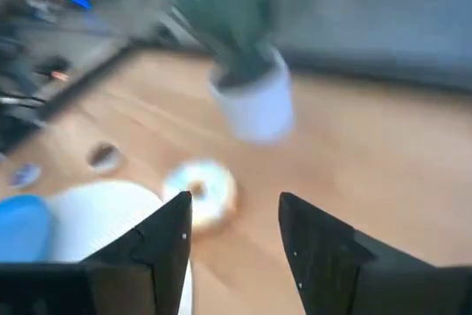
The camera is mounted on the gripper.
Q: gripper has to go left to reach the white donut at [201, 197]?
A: yes
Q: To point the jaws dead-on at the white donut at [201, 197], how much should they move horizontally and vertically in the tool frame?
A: 24 millimeters to the left; 82 millimeters down
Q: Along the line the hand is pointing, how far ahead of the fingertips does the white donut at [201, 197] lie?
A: 159 millimeters
